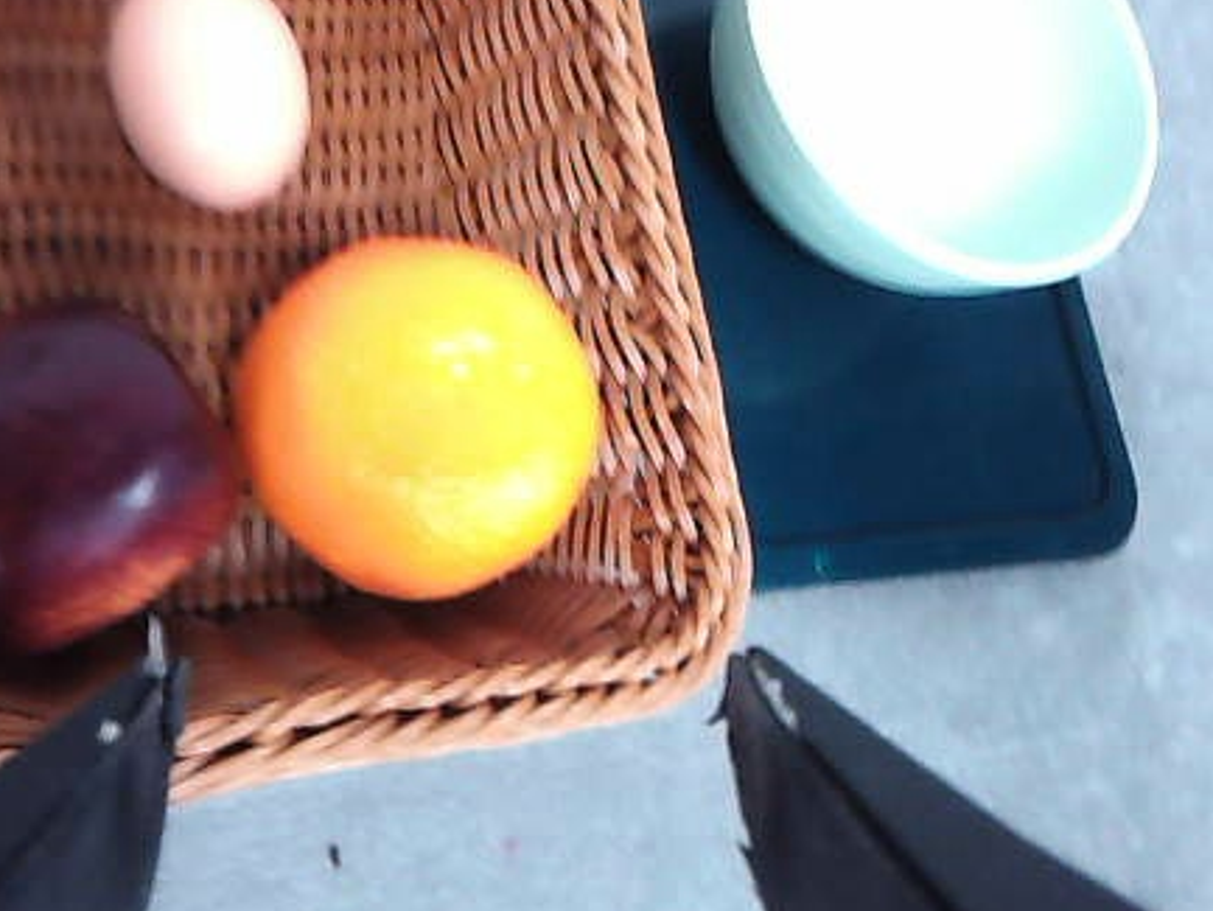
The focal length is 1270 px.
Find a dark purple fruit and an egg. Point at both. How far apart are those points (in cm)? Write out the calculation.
Dark purple fruit: at (49, 477), depth ≈ 22.1 cm
Egg: at (203, 51), depth ≈ 27.8 cm
Difference in the image plane ≈ 9.0 cm
Depth difference = 27.8 - 22.1 = 5.7 cm
Distance = sqrt(difference in the image plane^2 + depth difference^2) = sqrt(9.0^2 + 5.7^2) = 10.7 cm
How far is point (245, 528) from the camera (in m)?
0.292
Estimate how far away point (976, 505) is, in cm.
38.5
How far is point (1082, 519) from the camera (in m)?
0.396
